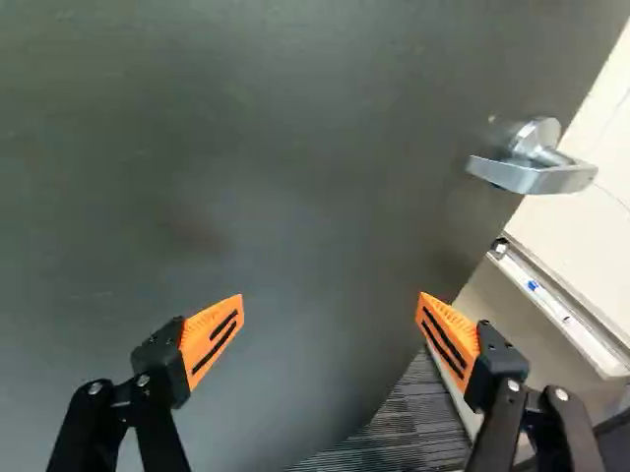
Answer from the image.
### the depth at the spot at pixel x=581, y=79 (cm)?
25

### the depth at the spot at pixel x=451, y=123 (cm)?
21

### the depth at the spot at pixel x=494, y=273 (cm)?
83

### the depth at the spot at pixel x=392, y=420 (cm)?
91

